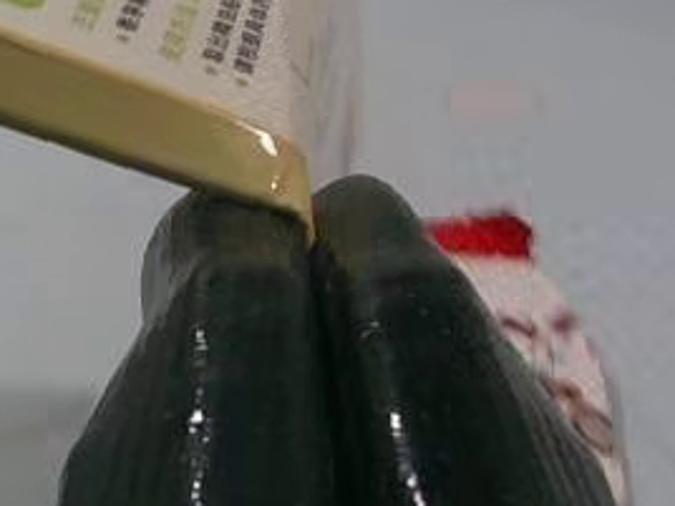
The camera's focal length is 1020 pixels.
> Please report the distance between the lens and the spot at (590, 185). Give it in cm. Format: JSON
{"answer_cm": 41.3}
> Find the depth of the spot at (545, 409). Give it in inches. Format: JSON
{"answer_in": 2.8}
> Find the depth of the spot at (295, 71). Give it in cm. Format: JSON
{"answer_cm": 10.5}
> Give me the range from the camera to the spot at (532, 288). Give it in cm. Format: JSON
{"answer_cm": 28.6}
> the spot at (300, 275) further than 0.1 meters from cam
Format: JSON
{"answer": false}
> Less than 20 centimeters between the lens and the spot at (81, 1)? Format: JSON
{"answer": true}
